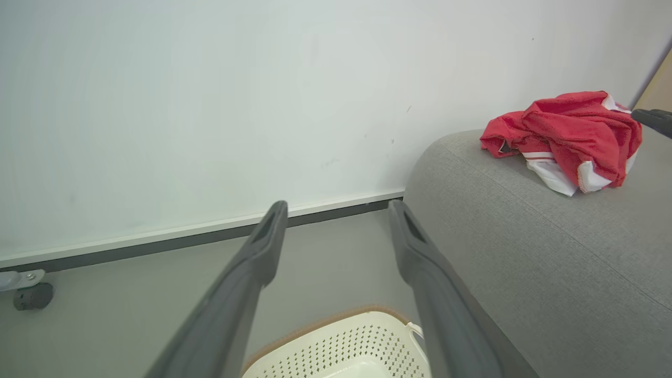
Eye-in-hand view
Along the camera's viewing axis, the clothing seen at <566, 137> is 37.7 centimeters out.
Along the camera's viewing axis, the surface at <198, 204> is 59.4 centimeters out.
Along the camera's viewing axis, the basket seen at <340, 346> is 43.3 centimeters out.
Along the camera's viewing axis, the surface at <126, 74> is 41.1 centimeters out.
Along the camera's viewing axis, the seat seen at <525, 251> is 39.9 centimeters out.
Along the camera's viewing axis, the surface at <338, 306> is 56.9 centimeters out.
